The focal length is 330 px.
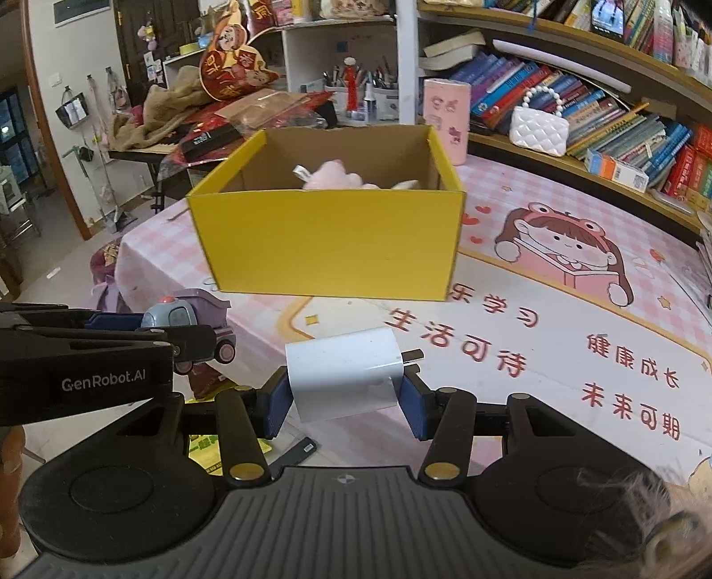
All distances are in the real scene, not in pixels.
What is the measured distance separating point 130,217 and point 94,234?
14.13 inches

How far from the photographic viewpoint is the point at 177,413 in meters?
0.073

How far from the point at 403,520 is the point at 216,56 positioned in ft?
3.760

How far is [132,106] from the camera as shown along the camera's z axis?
1.834m

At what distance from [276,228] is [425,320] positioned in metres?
0.159

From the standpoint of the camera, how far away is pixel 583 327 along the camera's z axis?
0.290m

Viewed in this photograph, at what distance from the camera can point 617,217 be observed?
474 mm

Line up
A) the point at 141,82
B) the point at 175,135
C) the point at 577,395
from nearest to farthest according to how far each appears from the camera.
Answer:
the point at 577,395 < the point at 175,135 < the point at 141,82

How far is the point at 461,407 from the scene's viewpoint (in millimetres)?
85

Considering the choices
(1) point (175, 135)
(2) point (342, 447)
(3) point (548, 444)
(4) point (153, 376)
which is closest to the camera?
(3) point (548, 444)

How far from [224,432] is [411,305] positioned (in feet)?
0.873

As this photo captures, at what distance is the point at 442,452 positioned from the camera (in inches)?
2.50

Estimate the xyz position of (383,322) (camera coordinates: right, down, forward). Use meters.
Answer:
(0.025, 0.031, 0.306)

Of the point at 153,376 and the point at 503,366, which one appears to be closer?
the point at 153,376

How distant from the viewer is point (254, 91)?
90.4 centimetres

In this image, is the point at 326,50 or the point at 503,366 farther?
the point at 326,50

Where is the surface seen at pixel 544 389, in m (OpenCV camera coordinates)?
(0.162, 0.084, 0.244)

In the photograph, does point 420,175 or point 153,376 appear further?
point 420,175

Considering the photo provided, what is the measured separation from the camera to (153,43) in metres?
1.327

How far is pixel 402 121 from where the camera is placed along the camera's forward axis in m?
0.693

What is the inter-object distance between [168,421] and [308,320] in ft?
0.799

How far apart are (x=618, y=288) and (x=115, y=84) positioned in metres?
2.951

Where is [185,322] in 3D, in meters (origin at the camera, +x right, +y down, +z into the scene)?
(-0.094, 0.018, 0.166)
